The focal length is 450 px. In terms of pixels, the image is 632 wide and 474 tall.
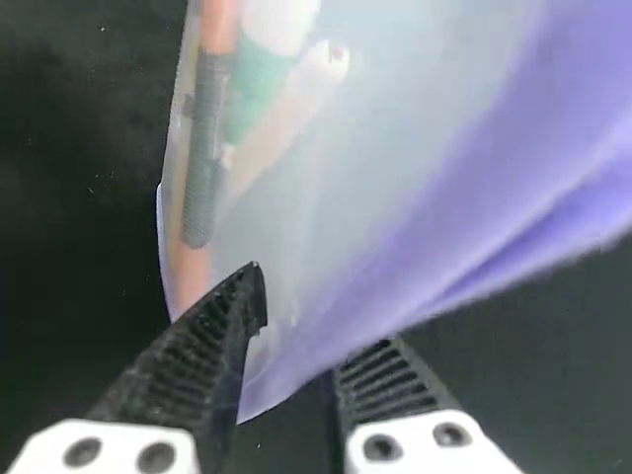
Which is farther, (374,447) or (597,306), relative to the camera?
(597,306)

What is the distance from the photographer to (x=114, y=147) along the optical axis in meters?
0.228

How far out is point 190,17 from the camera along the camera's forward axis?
247mm

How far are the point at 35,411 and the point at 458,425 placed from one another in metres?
0.206

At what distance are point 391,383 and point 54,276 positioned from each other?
0.185 metres

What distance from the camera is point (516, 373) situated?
0.313 meters

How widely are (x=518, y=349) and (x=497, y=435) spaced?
0.198 ft

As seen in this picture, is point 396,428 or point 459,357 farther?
point 459,357

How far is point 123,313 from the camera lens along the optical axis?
0.224 metres

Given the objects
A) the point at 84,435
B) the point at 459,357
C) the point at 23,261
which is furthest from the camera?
the point at 459,357

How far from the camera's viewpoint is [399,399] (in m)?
0.089

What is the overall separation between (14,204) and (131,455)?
0.601 ft

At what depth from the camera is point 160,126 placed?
237 millimetres

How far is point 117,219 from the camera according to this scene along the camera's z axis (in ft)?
0.744

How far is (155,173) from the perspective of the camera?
23.3cm

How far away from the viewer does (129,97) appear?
23.3 centimetres

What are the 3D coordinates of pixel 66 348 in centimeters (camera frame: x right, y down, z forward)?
(-11.6, 5.5, 21.4)

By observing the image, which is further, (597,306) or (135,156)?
(597,306)

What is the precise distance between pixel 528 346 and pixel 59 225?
30.6cm

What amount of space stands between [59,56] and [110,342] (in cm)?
14.4

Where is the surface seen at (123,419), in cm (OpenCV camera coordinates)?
(-3.4, 3.4, 8.2)

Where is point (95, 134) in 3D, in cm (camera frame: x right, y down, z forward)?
(-10.8, -4.9, 22.6)

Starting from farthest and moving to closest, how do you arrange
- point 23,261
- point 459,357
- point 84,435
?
point 459,357
point 23,261
point 84,435
